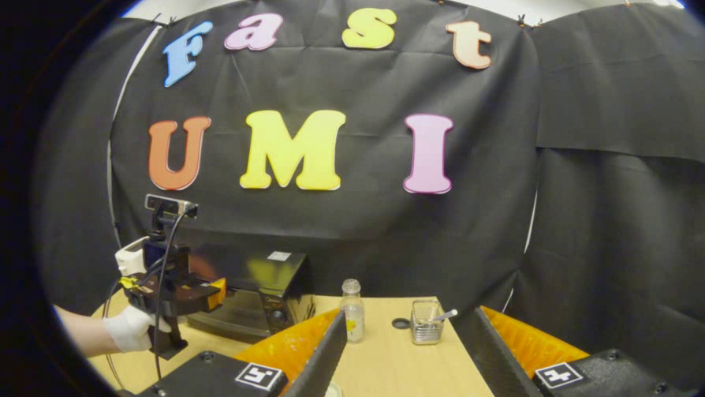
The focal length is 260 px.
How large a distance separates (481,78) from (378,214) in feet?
2.287

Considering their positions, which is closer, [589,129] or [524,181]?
[589,129]

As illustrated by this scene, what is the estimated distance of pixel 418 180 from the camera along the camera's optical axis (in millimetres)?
791

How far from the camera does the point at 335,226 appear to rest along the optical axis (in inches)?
32.14

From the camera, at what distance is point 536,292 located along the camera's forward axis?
0.648m

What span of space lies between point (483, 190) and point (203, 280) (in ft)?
2.880

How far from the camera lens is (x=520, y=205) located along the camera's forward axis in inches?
29.89

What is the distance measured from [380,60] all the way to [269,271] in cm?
84.3

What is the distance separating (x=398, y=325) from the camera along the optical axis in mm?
573

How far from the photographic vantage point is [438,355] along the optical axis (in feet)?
1.454

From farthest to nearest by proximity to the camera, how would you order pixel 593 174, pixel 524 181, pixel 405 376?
pixel 524 181 → pixel 593 174 → pixel 405 376

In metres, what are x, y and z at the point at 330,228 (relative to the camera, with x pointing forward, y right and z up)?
(0.818, -0.073, -0.110)

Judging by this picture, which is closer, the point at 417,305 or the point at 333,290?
the point at 417,305

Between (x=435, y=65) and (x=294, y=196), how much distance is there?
728 mm

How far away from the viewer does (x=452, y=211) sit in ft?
2.593

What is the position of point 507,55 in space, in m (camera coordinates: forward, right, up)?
(0.730, 0.587, 0.700)

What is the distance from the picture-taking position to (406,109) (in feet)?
2.596

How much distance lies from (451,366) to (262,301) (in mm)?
433

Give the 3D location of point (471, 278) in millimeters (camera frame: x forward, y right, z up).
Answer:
(795, 428, -330)

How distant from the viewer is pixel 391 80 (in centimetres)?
79.2

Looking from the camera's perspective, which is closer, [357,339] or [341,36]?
[357,339]

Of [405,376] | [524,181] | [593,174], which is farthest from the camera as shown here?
[524,181]

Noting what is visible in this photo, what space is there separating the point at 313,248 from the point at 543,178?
86.2 cm
